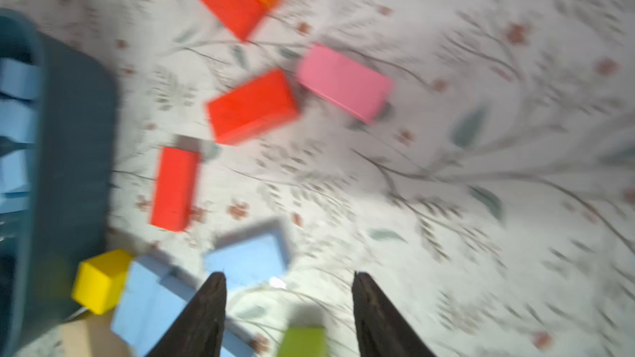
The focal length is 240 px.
Operator: Distance and direction, both horizontal and vertical, from the gripper's aim to the green block seen at (303, 347)? Measure in centimeters.
Robot: Getting the TCP in line with the green block seen at (303, 347) takes 0.8 cm to the right and 8.8 cm down.
Operator: What is the depth gap between the gripper fingertips and the blue block seen at (17, 78), along the approach direction only? Measure in centimeters.
Robot: The fingertips would draw even with the blue block seen at (17, 78) after a forward move of 15.1 cm.
Operator: Calculate the gripper-frame translation, excluding approach, that aligns the gripper with the blue block seen at (17, 78). Measure in centimeters.
Robot: The gripper is lined up with the blue block seen at (17, 78) once it moves 24.2 cm to the left and 4.7 cm up.
